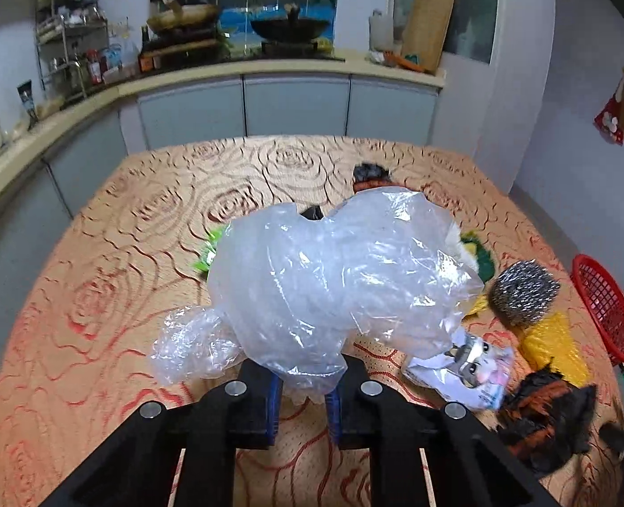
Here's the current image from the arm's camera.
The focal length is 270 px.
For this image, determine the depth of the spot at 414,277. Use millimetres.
Depth: 95 millimetres.
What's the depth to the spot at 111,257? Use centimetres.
Estimated at 22.4 centimetres.
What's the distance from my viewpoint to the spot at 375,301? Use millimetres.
Its depth is about 92 millimetres.
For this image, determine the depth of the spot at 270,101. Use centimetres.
Its depth is about 81.3 centimetres.
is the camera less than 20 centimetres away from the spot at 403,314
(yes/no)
yes
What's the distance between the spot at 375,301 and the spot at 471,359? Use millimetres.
I get 99 millimetres.
